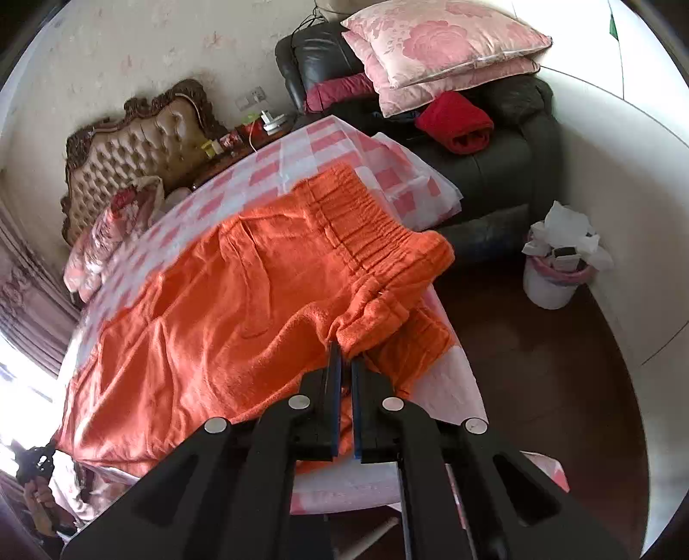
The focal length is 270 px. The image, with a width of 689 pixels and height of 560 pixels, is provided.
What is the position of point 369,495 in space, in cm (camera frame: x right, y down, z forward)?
(1.1, 10.0, 9.9)

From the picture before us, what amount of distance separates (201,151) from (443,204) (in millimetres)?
1386

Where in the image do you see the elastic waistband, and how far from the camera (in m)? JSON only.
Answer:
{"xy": [366, 228], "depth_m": 0.183}

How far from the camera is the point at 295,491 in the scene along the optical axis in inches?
4.34

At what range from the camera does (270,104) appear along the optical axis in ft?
3.926

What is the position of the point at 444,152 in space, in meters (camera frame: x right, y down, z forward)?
(0.259, -0.354, 0.604)

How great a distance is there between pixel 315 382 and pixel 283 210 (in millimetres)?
170

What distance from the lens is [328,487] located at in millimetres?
107

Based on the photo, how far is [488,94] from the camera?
53.5cm

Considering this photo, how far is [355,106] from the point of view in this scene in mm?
732

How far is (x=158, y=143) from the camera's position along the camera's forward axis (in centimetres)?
115.1

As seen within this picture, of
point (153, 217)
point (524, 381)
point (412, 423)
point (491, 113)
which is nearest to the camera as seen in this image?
point (412, 423)

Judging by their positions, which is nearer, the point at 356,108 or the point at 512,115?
the point at 512,115

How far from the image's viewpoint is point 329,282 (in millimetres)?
170

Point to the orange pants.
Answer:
(241, 293)

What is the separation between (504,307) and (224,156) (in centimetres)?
145.5

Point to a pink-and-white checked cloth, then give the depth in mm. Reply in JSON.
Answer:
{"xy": [327, 142], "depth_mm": 364}

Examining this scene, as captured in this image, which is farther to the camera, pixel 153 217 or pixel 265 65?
pixel 153 217

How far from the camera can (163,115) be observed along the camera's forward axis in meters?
1.029

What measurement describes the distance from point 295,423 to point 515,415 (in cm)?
79.8
